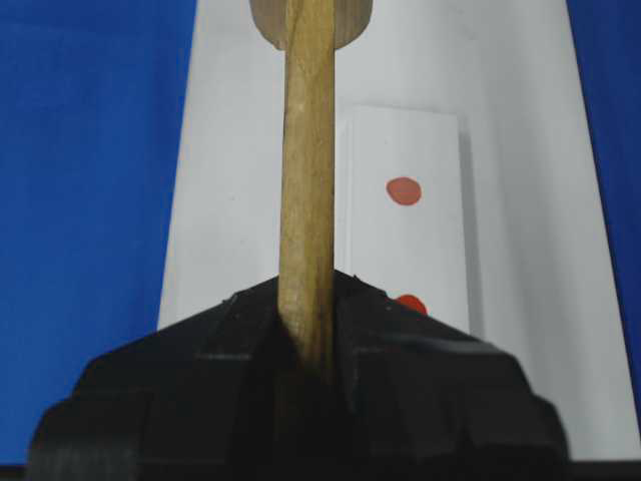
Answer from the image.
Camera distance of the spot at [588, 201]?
36.3 cm
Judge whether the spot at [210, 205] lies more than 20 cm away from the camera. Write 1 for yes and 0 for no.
1
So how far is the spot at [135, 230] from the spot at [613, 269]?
25.5 cm
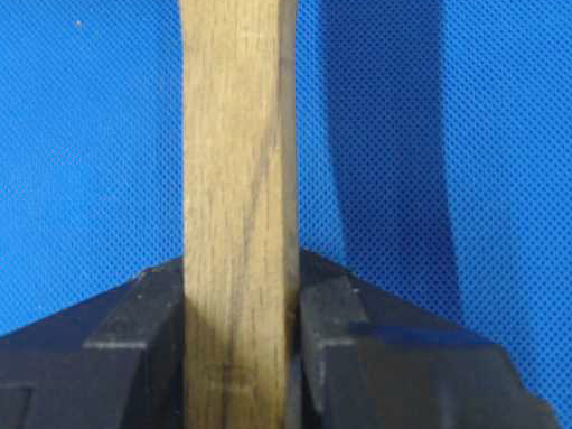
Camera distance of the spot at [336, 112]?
14.3 cm
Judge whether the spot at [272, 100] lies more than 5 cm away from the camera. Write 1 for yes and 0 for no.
1
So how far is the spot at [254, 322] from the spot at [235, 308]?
0.4 cm
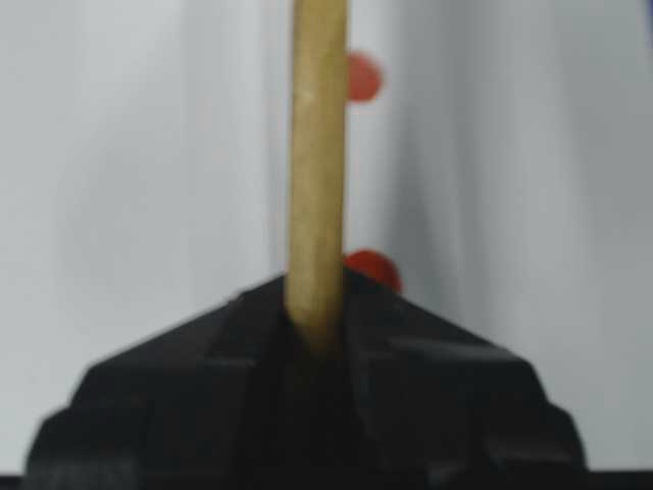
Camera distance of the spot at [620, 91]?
24.6 cm
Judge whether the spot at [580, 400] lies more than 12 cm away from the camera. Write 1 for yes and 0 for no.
1
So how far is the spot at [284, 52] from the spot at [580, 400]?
15.3 cm
